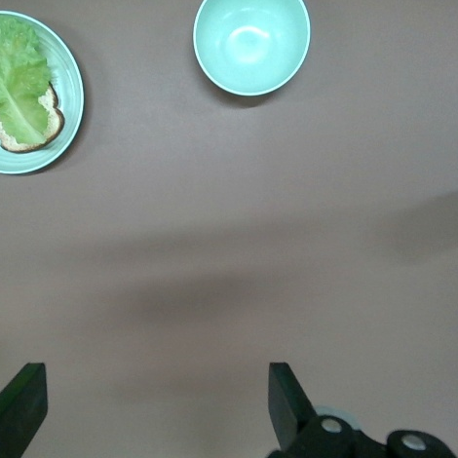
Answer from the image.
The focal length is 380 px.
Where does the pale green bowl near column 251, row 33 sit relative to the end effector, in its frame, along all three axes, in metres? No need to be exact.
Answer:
0.10 right, 0.28 up and 0.33 forward
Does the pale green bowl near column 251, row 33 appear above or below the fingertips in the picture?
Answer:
above
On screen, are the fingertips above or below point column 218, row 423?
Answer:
above
